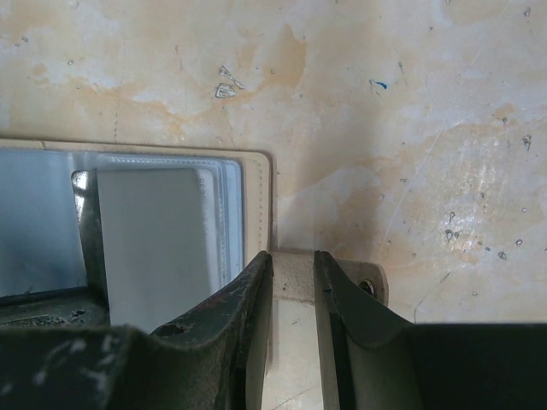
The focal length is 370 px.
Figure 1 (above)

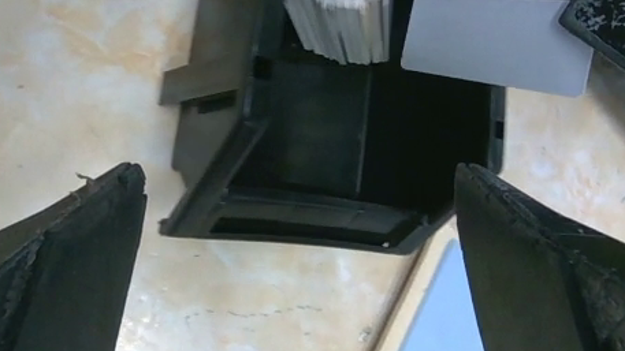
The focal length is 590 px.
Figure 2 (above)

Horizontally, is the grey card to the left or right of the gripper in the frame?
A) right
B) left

A

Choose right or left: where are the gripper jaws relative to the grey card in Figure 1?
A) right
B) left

A

